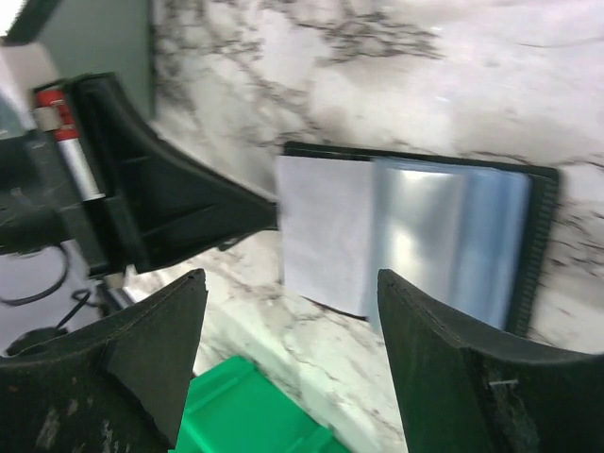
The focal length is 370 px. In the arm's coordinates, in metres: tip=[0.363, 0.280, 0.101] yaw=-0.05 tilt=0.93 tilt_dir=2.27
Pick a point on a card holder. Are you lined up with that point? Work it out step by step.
Card holder: at (544, 193)
Spot straight below the gripper: (385, 240)
Error right in the picture: about 0.070 m
Error up in the picture: about 0.031 m
Picture right, in the arm's axes = (cos(yaw), sin(yaw)) = (cos(-0.05), sin(-0.05)) = (0.999, -0.050)
Picture up, in the arm's axes = (-sin(yaw), cos(yaw)) = (0.050, 0.999)
Move = error right * picture right + error up * picture up = 0.070 * (0.999, -0.050) + 0.031 * (0.050, 0.999) = (0.071, 0.027) m
Target = tip + move = (0.363, 0.280) + (0.071, 0.027) = (0.434, 0.307) m
Length of the move = sqrt(0.071^2 + 0.027^2) = 0.076 m
Lined up (within 0.02 m)? 0.076 >= 0.02, so no
